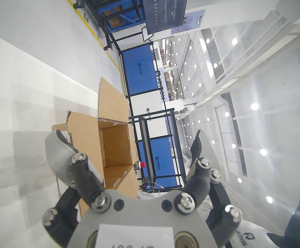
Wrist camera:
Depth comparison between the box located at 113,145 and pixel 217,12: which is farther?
pixel 217,12
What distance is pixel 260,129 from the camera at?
approx. 3.35 m
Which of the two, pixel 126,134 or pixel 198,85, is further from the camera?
pixel 198,85
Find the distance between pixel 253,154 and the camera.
approx. 3.63 m
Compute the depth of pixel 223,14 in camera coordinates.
approx. 2.55 m
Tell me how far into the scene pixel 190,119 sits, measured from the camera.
approx. 6.11 m
